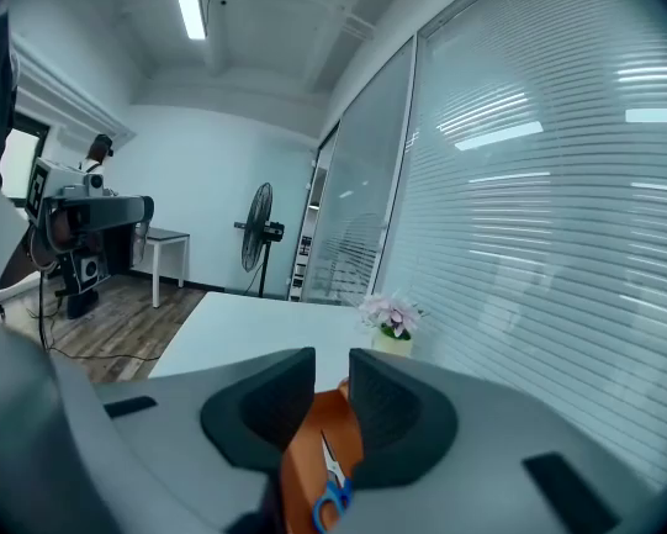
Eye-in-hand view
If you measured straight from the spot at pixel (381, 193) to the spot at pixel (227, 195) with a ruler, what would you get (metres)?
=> 2.11 meters.
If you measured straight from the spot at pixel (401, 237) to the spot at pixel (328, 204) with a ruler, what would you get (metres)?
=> 0.95 meters.
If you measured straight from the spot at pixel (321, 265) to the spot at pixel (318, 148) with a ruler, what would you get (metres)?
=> 1.81 meters.
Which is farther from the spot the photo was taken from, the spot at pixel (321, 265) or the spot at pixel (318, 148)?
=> The spot at pixel (318, 148).
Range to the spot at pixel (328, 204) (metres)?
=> 1.47 meters.
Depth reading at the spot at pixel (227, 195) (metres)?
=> 2.08 meters.
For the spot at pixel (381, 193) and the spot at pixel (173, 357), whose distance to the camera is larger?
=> The spot at pixel (381, 193).
